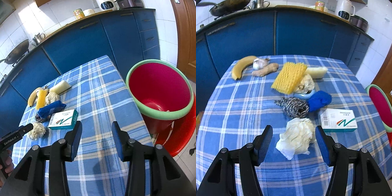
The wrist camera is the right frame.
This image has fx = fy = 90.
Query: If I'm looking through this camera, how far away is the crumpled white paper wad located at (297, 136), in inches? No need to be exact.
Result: 5 inches
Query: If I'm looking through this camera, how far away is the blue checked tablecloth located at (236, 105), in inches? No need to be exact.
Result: 8 inches
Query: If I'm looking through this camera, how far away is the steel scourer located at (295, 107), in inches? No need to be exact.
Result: 6 inches
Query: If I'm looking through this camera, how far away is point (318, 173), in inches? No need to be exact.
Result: 5 inches
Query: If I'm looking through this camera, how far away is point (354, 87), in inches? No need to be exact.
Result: 11 inches
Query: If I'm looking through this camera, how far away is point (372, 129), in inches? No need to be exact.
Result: 7 inches
